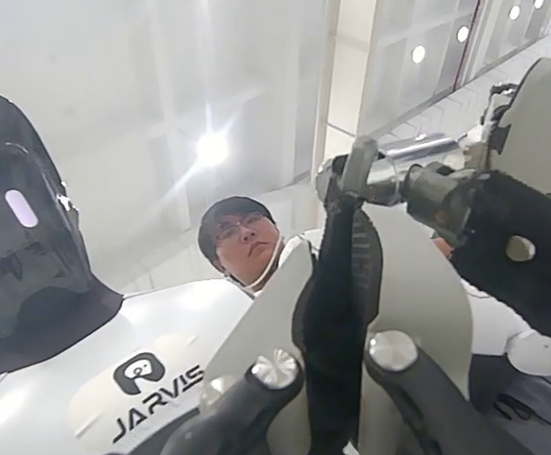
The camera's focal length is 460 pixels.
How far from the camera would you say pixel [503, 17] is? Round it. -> 6.9 metres
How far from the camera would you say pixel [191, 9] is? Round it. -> 4.3 metres
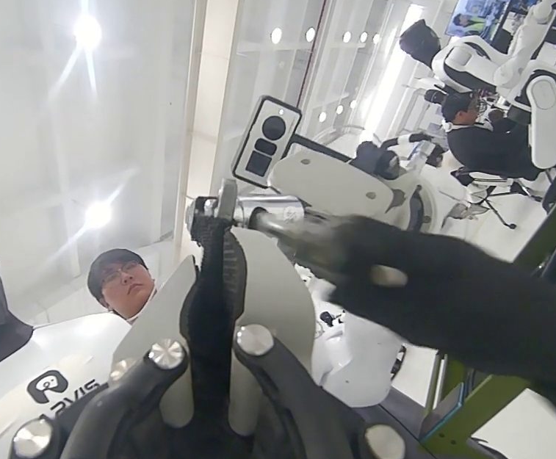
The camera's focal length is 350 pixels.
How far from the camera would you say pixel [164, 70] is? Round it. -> 4.8 metres
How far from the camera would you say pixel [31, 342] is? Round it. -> 0.3 metres
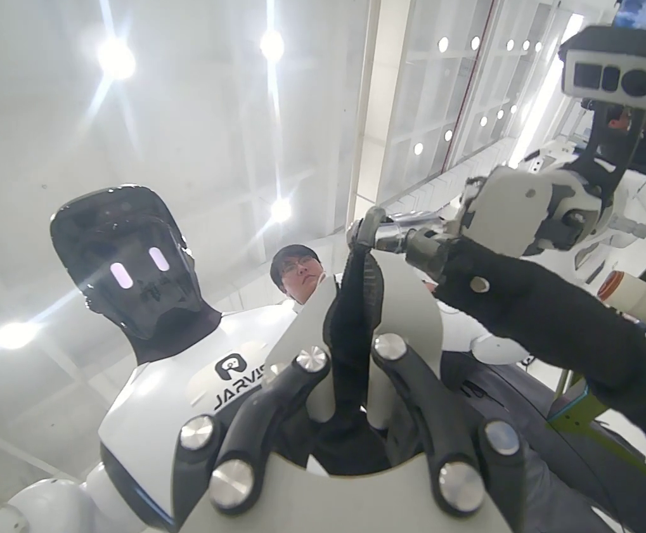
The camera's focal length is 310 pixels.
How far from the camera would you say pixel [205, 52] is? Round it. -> 3.5 metres
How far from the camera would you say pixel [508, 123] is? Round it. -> 7.1 metres
